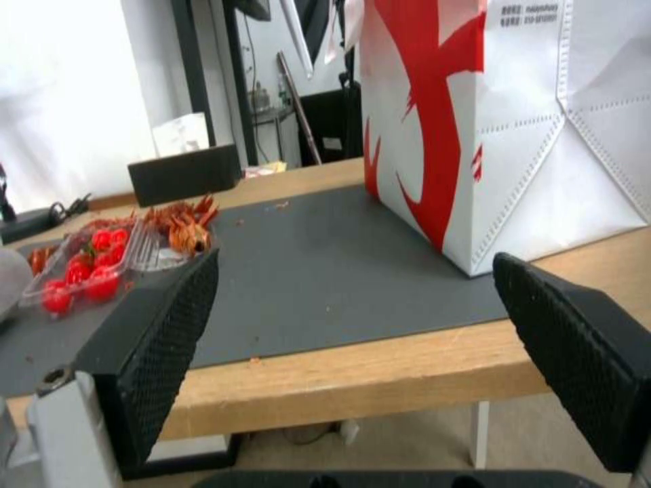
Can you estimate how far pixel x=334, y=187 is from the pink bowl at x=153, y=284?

not in the image

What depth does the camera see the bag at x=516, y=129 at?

25.8 centimetres

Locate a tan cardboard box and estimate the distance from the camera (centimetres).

not found

